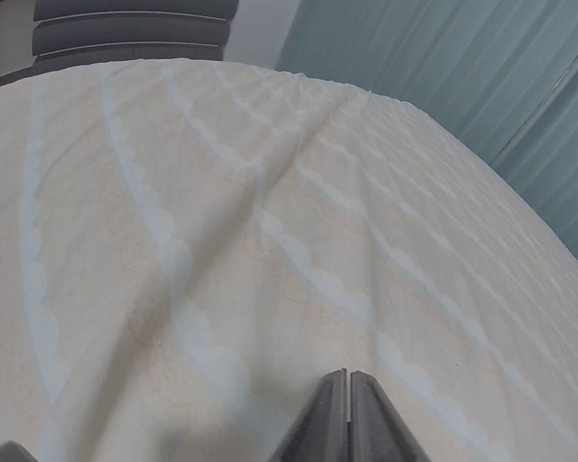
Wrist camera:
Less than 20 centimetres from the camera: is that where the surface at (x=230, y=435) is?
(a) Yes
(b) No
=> a
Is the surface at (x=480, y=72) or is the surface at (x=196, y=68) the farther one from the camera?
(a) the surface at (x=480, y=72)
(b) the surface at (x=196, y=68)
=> a
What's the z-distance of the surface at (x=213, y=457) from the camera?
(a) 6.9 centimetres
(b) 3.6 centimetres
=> a
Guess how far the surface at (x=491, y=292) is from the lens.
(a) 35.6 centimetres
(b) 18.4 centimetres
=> b
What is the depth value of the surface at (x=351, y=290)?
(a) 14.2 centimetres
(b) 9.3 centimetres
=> a
